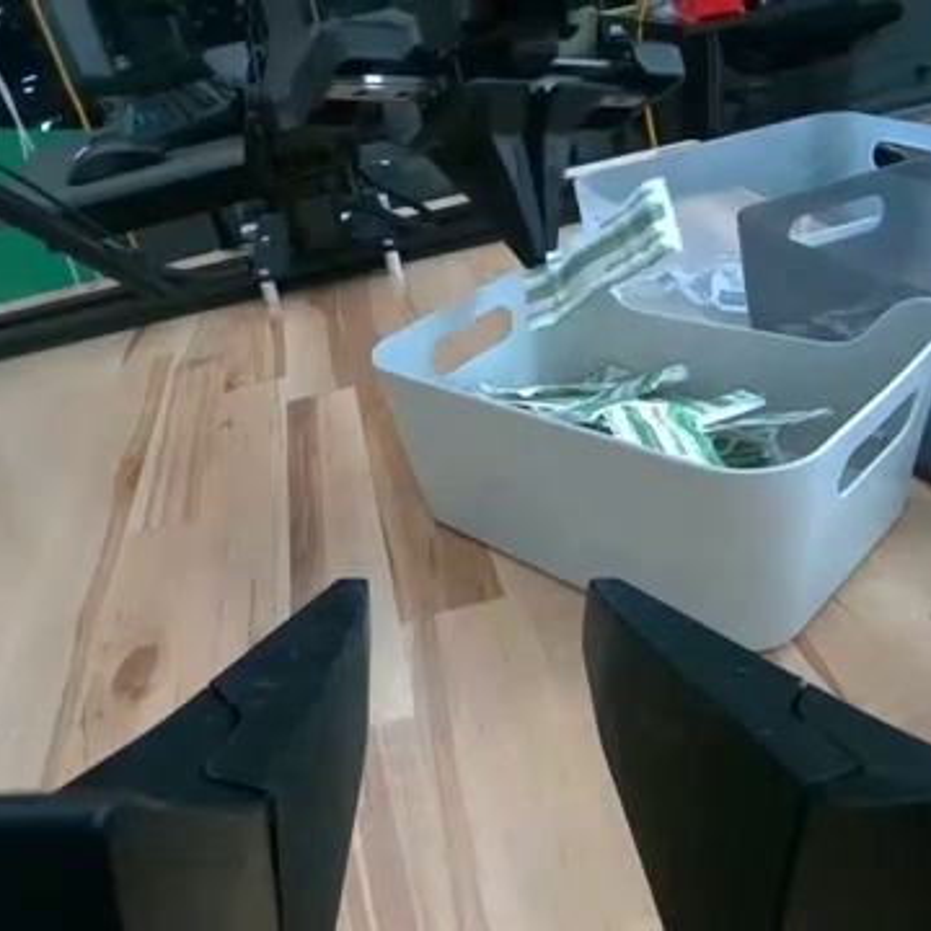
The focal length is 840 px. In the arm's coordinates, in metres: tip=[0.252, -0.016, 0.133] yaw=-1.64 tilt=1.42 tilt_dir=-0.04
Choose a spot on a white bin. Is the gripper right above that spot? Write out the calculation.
White bin: pixel (740, 544)
Spot straight below the gripper: below the image
Gap right in the image: about 0.075 m
Gap up in the image: about 0.131 m
Image right, in the arm's axes = (cos(yaw), sin(yaw)) = (cos(-1.64), sin(-1.64)) = (-0.069, -0.998)
Image up, in the arm's axes = (-sin(yaw), cos(yaw)) = (0.998, -0.069)
Move = gap right * image right + gap up * image up = 0.075 * (-0.069, -0.998) + 0.131 * (0.998, -0.069) = (0.126, -0.084) m
Target = tip + move = (0.252, -0.016) + (0.126, -0.084) = (0.378, -0.100) m
Distance to move = sqrt(0.126^2 + (-0.084)^2) = 0.151 m
Lined up (within 0.02 m)? 0.151 >= 0.02, so no
